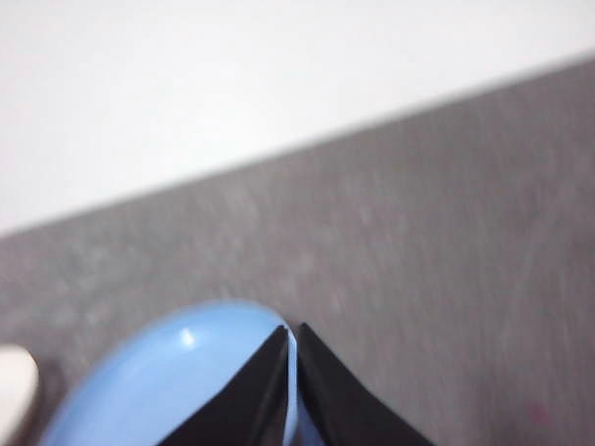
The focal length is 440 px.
the blue plate at x=165, y=386 lateral side vs the fingertips: left
delta to the white plate at x=0, y=390 (gripper frame): 27 cm to the left, 21 cm down and 23 cm forward
the blue plate at x=165, y=386 forward separation from the jaw tips along the gripper's pointing direction: 18 cm
